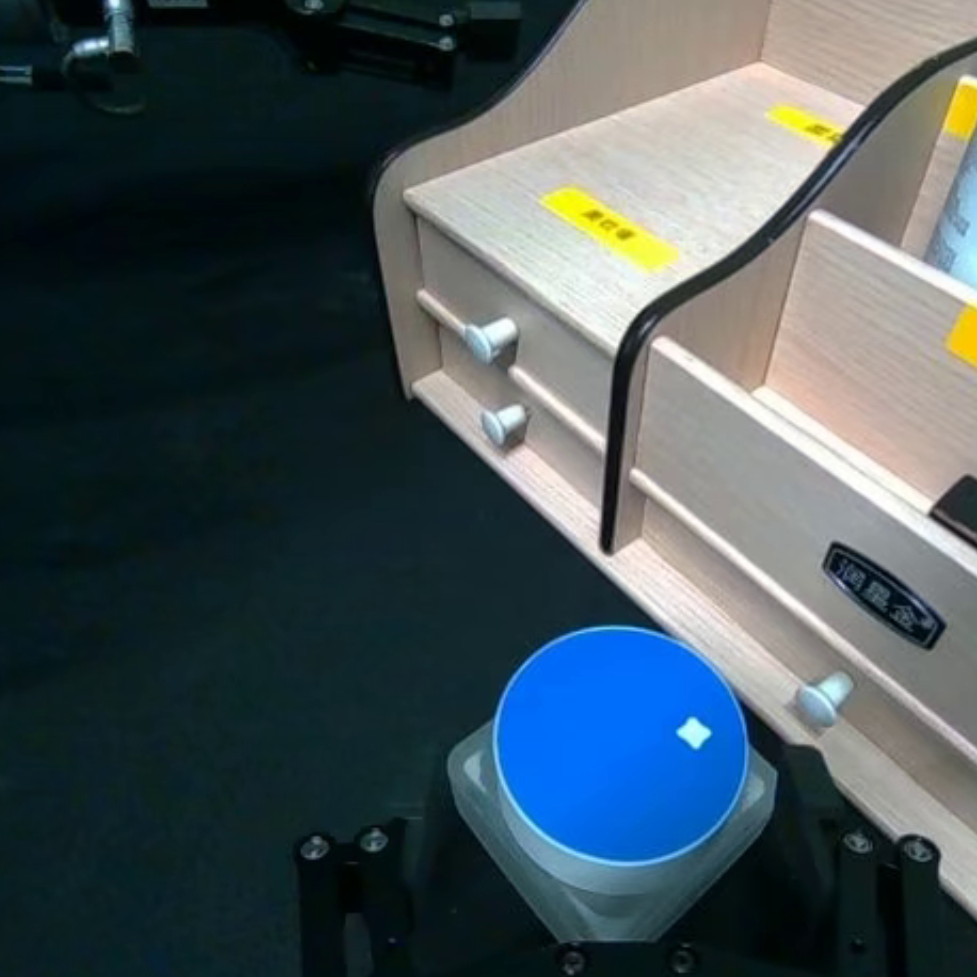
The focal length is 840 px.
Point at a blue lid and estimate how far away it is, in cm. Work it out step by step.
Pixel: (621, 732)
Edge pixels: (493, 745), (747, 745)
Span in pixels = 747 - 493 = 254 px
Real span ≈ 5.3 cm
Distance = focal length × real span / span in pixels = 840 × 5.3 / 254 = 17.5 cm
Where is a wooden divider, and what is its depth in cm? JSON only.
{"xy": [862, 359], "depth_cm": 22.9}
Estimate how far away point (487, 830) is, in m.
0.19
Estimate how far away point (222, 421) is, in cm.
31.5
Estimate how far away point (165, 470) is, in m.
0.30
